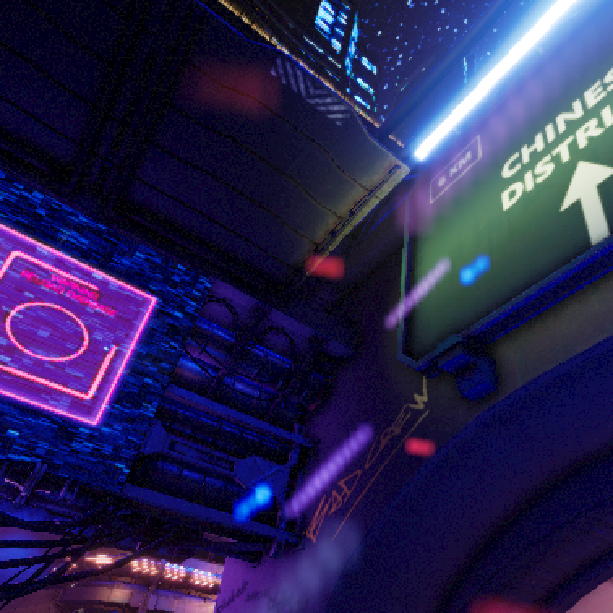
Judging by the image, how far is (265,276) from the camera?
38.1 feet

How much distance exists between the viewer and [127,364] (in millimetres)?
9798

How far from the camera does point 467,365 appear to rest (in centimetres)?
769

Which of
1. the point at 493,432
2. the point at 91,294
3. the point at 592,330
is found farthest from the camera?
the point at 91,294

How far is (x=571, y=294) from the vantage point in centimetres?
663

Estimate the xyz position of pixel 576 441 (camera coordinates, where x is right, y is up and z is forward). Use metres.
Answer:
(4.48, -2.24, 7.87)

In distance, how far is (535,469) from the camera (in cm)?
836

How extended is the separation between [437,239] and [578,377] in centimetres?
427

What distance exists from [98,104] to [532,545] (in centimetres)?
1056

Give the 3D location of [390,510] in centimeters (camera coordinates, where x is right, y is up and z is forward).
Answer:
(146, -354, 855)

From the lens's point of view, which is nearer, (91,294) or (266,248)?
(91,294)

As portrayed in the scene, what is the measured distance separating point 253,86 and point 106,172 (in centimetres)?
6376

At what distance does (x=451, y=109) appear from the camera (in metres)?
10.6

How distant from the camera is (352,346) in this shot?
12.4m

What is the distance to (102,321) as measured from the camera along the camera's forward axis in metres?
9.83

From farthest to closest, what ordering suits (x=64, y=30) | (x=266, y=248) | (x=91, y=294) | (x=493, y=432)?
(x=266, y=248)
(x=91, y=294)
(x=64, y=30)
(x=493, y=432)

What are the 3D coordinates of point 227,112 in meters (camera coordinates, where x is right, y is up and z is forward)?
(-1.19, 3.08, 9.17)

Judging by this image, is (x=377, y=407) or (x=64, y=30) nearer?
(x=64, y=30)

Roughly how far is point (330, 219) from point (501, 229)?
3395 millimetres

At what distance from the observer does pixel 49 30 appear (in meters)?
8.81

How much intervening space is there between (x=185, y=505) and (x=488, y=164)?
8518 millimetres

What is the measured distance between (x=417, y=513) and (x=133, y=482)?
5.15 meters

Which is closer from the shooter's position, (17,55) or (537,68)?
(17,55)
